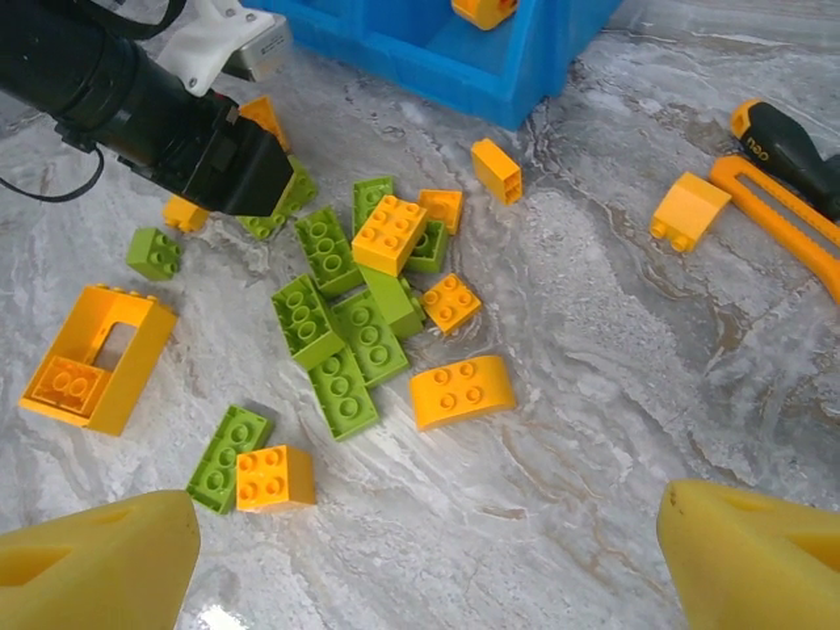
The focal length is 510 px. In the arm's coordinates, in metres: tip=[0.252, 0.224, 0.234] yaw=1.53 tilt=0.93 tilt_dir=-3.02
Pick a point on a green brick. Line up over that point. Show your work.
Green brick: pixel (243, 432)
Where the gripper would land: (513, 553)
Gap right in the image ≈ -0.168 m
Gap up in the image ≈ 0.077 m
Image right, in the arm's axes = (cos(yaw), sin(yaw)) = (cos(1.53), sin(1.53)) = (0.041, 0.999)
Image up, in the arm's axes = (-sin(yaw), cos(yaw)) = (-0.999, 0.041)
Move = gap right * image right + gap up * image up = -0.168 * (0.041, 0.999) + 0.077 * (-0.999, 0.041) = (-0.084, -0.165) m
New position = tip + move = (0.252, 0.224) + (-0.084, -0.165) = (0.168, 0.059) m
Length of the move = sqrt((-0.084)^2 + (-0.165)^2) = 0.185 m
Lined up before the move (within 0.02 m)? 0.185 >= 0.02, so no
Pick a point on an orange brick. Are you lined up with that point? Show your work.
Orange brick: pixel (389, 235)
Where the gripper would land: (513, 553)
Gap right in the image ≈ -0.057 m
Gap up in the image ≈ 0.185 m
Image right, in the arm's axes = (cos(yaw), sin(yaw)) = (cos(1.53), sin(1.53)) = (0.041, 0.999)
Image up, in the arm's axes = (-sin(yaw), cos(yaw)) = (-0.999, 0.041)
Move = gap right * image right + gap up * image up = -0.057 * (0.041, 0.999) + 0.185 * (-0.999, 0.041) = (-0.187, -0.049) m
New position = tip + move = (0.252, 0.224) + (-0.187, -0.049) = (0.065, 0.175) m
Length of the move = sqrt((-0.187)^2 + (-0.049)^2) = 0.193 m
Lined up (within 0.02 m)? 0.193 >= 0.02, so no
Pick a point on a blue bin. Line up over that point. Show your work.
Blue bin: pixel (403, 45)
Where the gripper would land: (513, 553)
Gap right in the image ≈ -0.043 m
Gap up in the image ≈ 0.349 m
Image right, in the arm's axes = (cos(yaw), sin(yaw)) = (cos(1.53), sin(1.53)) = (0.041, 0.999)
Image up, in the arm's axes = (-sin(yaw), cos(yaw)) = (-0.999, 0.041)
Move = gap right * image right + gap up * image up = -0.043 * (0.041, 0.999) + 0.349 * (-0.999, 0.041) = (-0.350, -0.029) m
New position = tip + move = (0.252, 0.224) + (-0.350, -0.029) = (-0.098, 0.195) m
Length of the move = sqrt((-0.350)^2 + (-0.029)^2) = 0.351 m
Lined up before the move (within 0.02 m)? 0.351 >= 0.02, so no
